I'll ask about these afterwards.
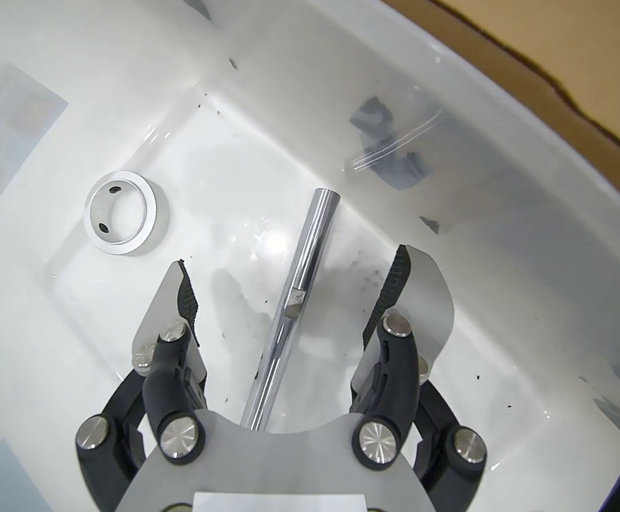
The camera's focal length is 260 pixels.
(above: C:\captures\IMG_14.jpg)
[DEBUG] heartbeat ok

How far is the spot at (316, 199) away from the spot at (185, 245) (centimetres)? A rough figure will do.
Taking depth into account, the spot at (316, 199) and the spot at (185, 245) are 8 cm apart.
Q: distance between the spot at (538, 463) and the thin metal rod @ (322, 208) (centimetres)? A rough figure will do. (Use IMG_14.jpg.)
Measured point to point, the spot at (538, 463) and the thin metal rod @ (322, 208) are 17 cm apart.
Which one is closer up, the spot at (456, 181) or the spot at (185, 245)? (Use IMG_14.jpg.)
Of the spot at (456, 181) and the spot at (185, 245), the shallower in depth is the spot at (456, 181).
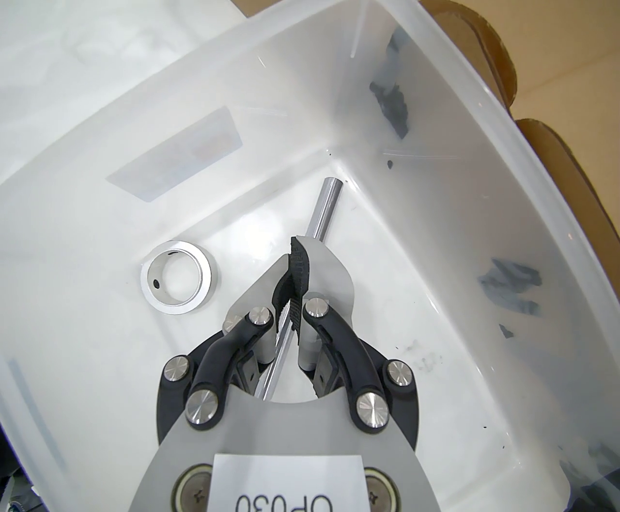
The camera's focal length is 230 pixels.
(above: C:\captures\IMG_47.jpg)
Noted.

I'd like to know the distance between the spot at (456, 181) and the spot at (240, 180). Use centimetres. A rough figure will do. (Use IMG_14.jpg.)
The vector from the spot at (456, 181) to the spot at (240, 180) has a length of 11 cm.
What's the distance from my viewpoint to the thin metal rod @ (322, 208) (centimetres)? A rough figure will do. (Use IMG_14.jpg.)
The z-distance from the camera to the thin metal rod @ (322, 208) is 14 cm.
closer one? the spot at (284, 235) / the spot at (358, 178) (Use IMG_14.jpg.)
Of the spot at (284, 235) and the spot at (358, 178), the camera is closer to the spot at (358, 178).
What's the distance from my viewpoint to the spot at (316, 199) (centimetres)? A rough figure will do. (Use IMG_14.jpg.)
The range from the camera to the spot at (316, 199) is 15 cm.
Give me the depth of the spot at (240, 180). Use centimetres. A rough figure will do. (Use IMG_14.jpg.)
Seen from the camera, the spot at (240, 180) lies at a depth of 15 cm.
